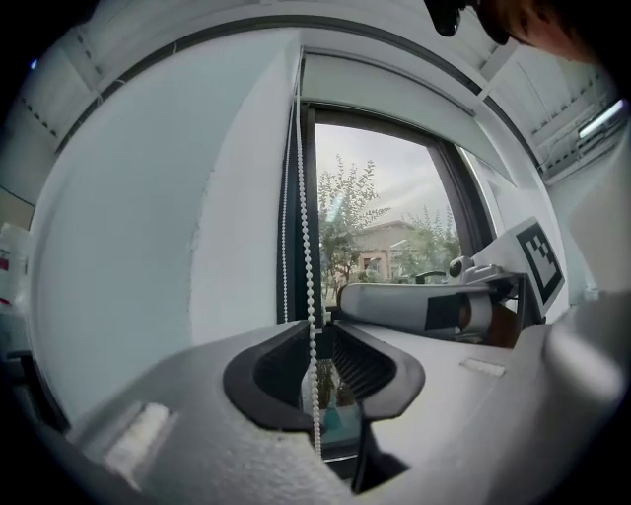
Where along the depth axis is the spot at pixel <441, 181>, counting from the camera in cm? Answer: 53.2 cm
depth check: the spot at pixel <249, 351> vs the spot at pixel <312, 209>, which is farther Answer: the spot at pixel <312, 209>
Please determine whether the spot at pixel <433, 318> is closer to the camera than the spot at pixel <308, 163>. Return a boolean. Answer: true
